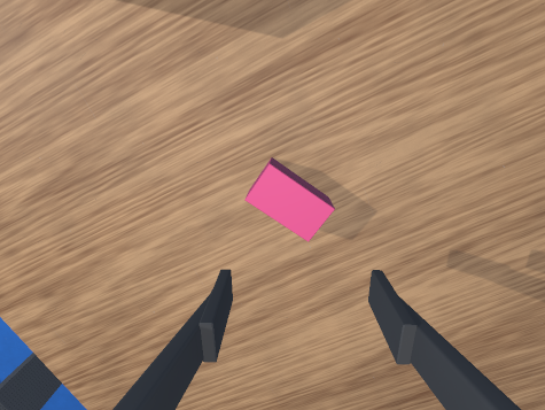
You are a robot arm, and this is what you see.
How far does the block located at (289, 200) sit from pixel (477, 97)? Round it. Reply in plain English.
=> My estimate is 21 cm.
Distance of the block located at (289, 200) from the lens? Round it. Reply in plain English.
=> 26 cm, roughly.
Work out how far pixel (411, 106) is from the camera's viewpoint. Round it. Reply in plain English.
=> Somewhere near 27 cm.
